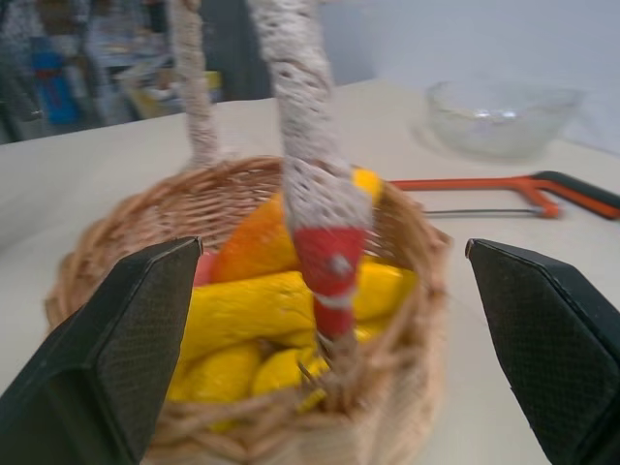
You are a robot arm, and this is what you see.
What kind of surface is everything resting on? A pale, plain tabletop
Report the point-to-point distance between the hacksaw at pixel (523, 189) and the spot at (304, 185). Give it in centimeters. 40.5 cm
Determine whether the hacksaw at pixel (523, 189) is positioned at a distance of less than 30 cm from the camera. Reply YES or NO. NO
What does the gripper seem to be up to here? It seems to be reaching toward a wicker basket, with its open jaws on either side of the handle.
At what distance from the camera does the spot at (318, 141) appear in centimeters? 10.0 cm
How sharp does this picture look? Rather soft and slightly blurry
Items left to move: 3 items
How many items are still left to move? 3 items
